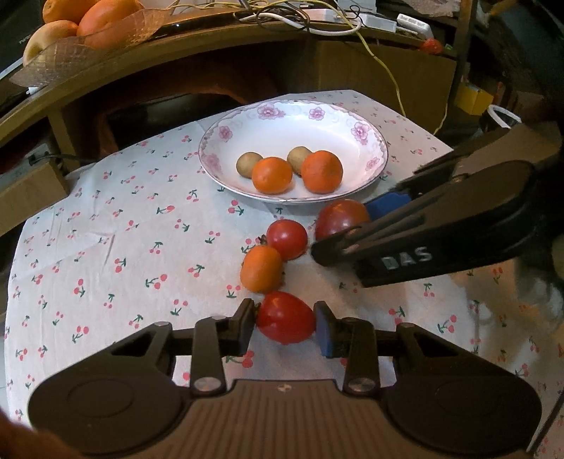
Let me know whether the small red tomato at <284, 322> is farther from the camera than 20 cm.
no
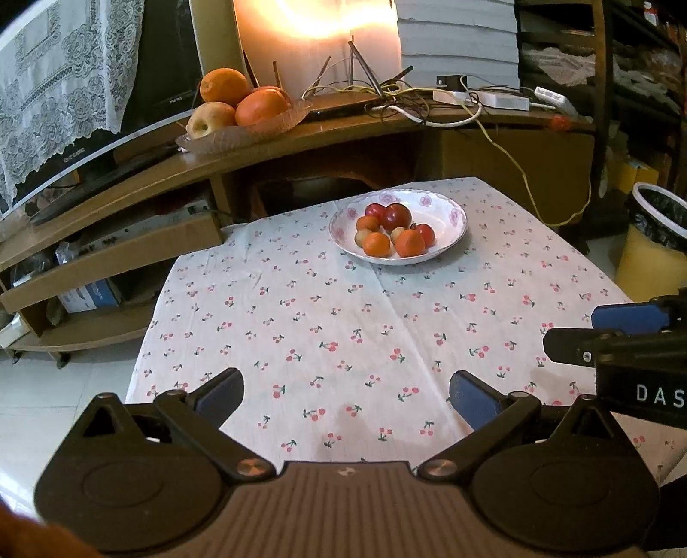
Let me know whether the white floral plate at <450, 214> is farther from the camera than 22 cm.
yes
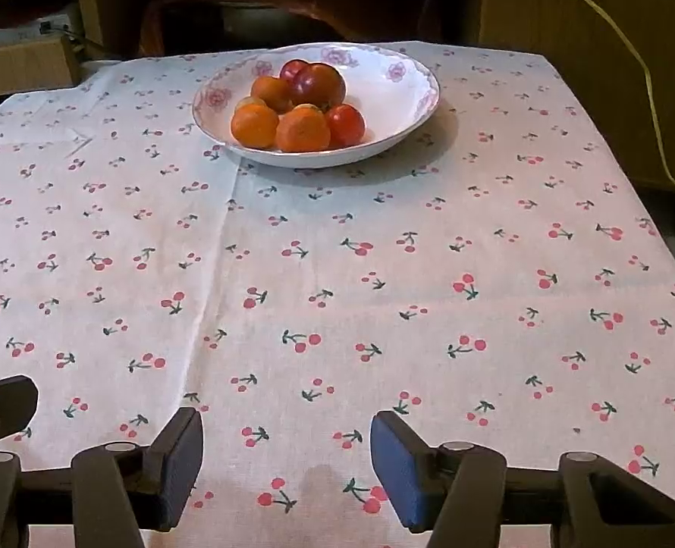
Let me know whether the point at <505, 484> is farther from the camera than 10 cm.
no
